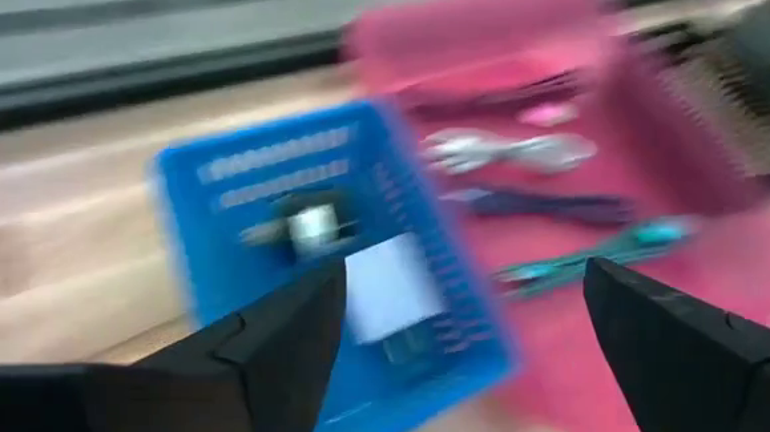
Estimate how much forward motion is left before the fingertips come level with the blue bin seen at (x=228, y=176). Round it. 13 cm
Left or right of the claw is the blue bin seen at (x=228, y=176)? Left
